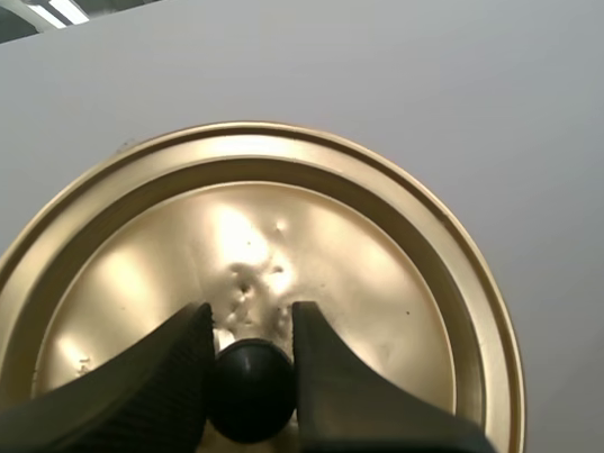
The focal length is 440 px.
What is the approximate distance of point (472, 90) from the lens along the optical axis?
0.393 meters

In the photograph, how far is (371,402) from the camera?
67mm

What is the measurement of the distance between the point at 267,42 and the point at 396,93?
0.393 feet

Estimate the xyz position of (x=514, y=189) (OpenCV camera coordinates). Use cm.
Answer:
(20.5, -3.6, 41.8)

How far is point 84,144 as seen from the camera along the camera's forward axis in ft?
1.155

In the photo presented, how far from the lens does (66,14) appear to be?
2527 mm

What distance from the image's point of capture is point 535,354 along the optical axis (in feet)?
1.509

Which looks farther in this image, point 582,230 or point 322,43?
point 582,230

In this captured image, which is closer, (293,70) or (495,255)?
(293,70)

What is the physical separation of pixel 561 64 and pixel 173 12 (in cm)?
35.1

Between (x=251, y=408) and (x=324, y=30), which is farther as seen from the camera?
(x=324, y=30)

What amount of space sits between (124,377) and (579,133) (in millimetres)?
469

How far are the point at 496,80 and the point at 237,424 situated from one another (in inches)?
15.34

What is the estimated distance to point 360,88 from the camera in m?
0.377

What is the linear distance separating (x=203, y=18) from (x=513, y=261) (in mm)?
363

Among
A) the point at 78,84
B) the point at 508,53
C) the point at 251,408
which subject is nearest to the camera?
the point at 251,408

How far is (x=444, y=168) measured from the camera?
0.402 m

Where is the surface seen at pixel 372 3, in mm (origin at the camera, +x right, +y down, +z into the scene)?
(60, -189, 366)

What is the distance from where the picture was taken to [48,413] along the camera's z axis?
0.214 ft

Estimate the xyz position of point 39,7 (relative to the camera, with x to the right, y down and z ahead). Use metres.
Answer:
(-1.440, -1.207, 2.367)

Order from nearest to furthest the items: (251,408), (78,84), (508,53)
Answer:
(251,408) < (78,84) < (508,53)

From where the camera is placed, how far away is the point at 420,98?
0.386 meters

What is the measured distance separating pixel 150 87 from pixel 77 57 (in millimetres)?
58
